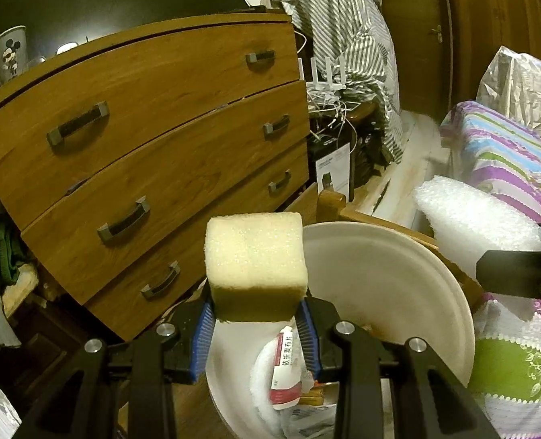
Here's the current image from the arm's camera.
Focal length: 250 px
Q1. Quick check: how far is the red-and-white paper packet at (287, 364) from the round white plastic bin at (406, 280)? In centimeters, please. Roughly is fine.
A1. 19

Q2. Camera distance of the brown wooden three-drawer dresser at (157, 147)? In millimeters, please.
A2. 390

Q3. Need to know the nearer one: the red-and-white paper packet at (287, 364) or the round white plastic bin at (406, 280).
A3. round white plastic bin

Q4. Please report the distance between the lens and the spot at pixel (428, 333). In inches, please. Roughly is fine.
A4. 8

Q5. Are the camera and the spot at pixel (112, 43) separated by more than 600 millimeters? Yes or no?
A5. No.

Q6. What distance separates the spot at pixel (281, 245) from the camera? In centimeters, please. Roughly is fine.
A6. 9

